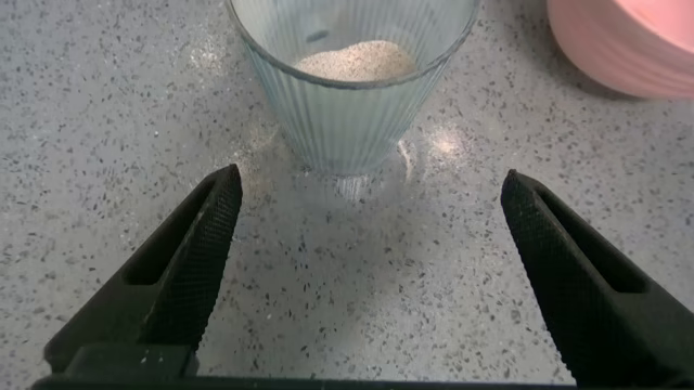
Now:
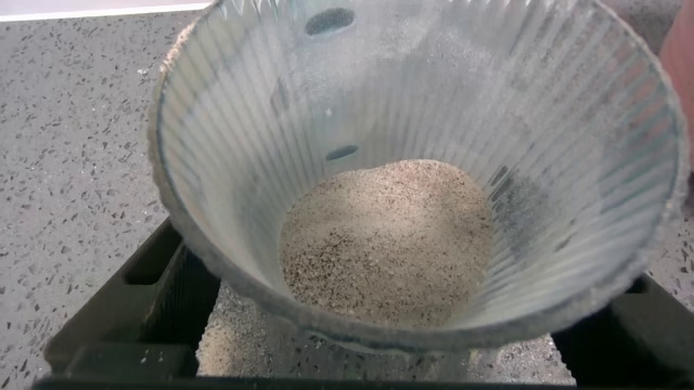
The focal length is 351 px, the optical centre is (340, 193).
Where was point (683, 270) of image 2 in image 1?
[548, 120]
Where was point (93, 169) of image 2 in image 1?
[115, 58]
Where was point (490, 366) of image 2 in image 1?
[418, 181]
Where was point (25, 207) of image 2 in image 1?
[66, 90]
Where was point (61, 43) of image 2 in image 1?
out of view
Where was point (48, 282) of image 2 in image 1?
[103, 143]
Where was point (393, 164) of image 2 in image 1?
[354, 45]
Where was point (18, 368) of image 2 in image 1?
[101, 198]
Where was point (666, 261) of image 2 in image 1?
[539, 115]
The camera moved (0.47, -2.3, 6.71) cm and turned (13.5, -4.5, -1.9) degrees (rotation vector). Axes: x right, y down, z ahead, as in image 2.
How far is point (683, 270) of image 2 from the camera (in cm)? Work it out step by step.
In image 1: (548, 120)
Lens distortion: small
Corrected for the turn = (548, 120) rotated by (-13.5, 4.5, 1.9) degrees = (584, 210)
Shift in x = 584 - 683 = -99 px
Pixels from centre = 584 - 340 = 244 px
Depth = (focal length * move right - pixels from centre * move ahead) / shift = (351 * 0.47 - 244 * 6.71) / (-99) = (164.97 - 1637.24) / (-99) = -1472.27 / (-99) = 14.9 cm
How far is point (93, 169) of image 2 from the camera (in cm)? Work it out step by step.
In image 1: (115, 58)
Lens distortion: small
Corrected for the turn = (115, 58) rotated by (-13.5, 4.5, 1.9) degrees = (167, 144)
Shift in x = 167 - 93 = 74 px
Pixels from centre = 167 - 340 = -173 px
Depth = (focal length * move right - pixels from centre * move ahead) / shift = (351 * 0.47 - (-173) * 6.71) / 74 = (164.97 - (-1160.83)) / 74 = 1325.8 / 74 = 17.9 cm
